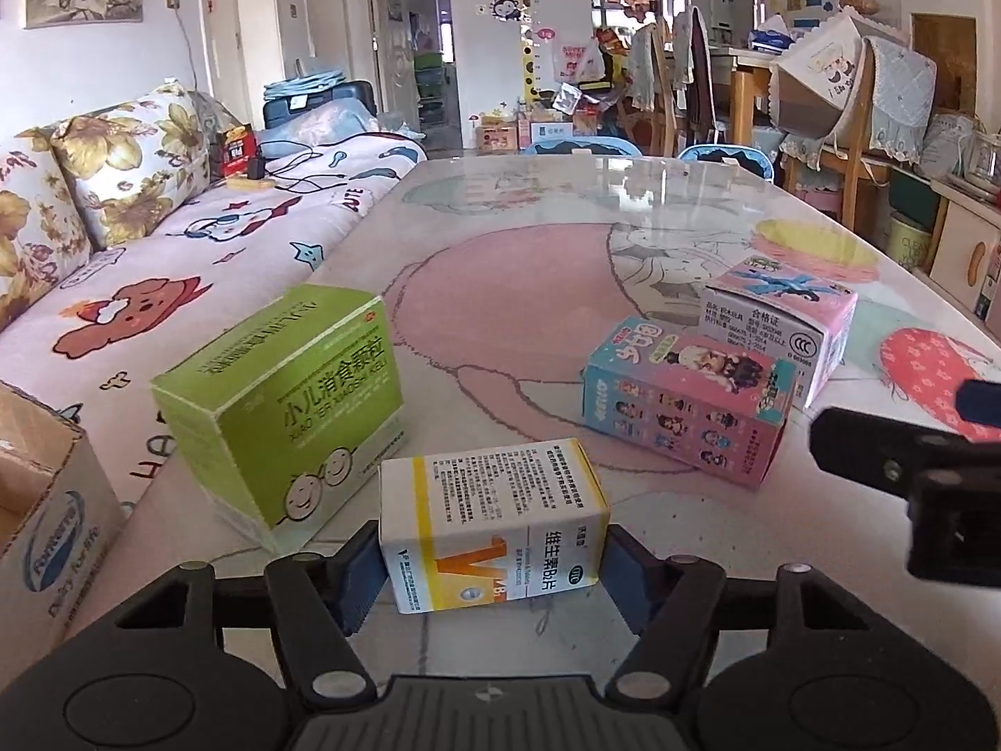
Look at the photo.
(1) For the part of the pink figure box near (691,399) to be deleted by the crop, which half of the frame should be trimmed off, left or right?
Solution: right
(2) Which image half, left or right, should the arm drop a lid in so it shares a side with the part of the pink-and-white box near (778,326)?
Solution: right
